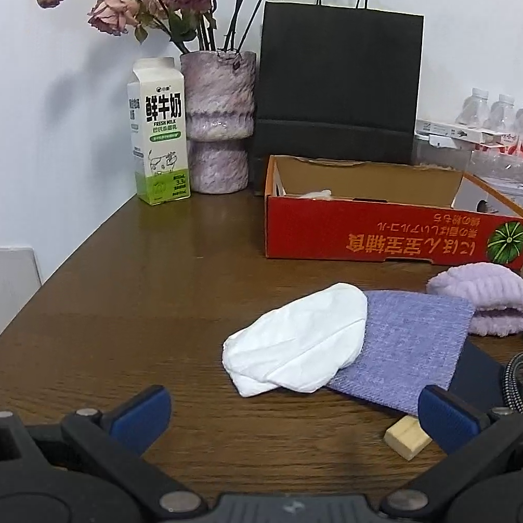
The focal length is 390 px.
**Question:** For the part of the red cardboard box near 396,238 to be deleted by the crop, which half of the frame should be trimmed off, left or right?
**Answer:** right

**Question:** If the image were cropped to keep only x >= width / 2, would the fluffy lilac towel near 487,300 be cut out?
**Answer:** no

